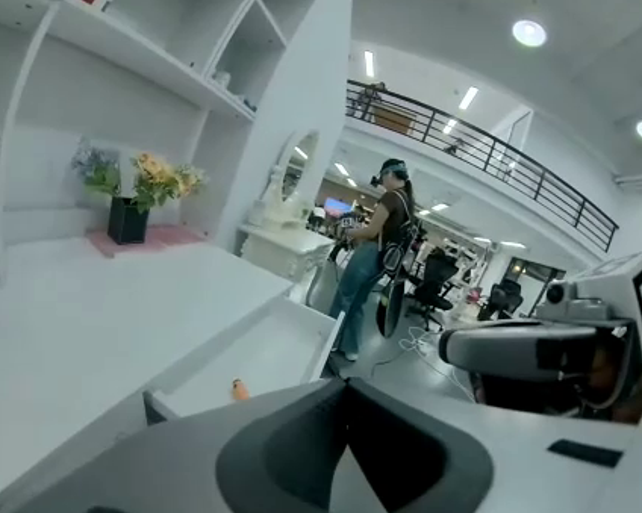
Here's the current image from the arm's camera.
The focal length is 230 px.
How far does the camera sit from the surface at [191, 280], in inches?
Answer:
Approximately 23.1in.
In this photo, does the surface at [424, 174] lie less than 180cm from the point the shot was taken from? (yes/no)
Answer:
No
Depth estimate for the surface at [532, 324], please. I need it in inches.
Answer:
Its depth is about 5.1in.
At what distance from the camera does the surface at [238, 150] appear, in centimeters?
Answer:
82.1cm or so.
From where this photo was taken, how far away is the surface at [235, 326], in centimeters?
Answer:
About 51.4cm.
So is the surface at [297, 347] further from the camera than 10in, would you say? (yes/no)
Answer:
Yes
